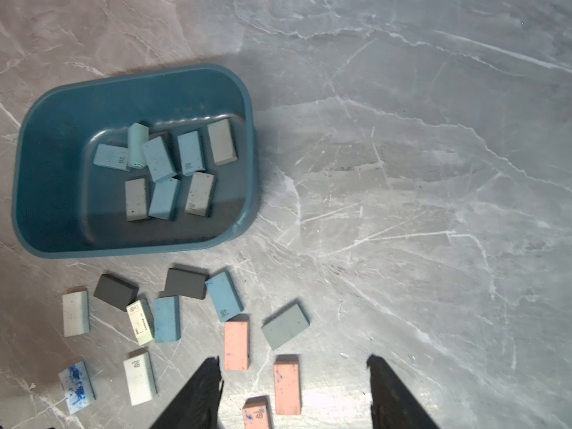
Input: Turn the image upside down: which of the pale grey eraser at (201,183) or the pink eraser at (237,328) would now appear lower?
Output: the pale grey eraser
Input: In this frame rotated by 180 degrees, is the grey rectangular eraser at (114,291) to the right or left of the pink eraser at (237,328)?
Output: right
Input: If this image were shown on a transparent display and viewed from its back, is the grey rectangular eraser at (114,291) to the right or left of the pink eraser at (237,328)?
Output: right
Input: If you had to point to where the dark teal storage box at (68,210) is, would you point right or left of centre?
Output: left
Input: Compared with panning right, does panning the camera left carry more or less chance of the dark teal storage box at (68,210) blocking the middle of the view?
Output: more
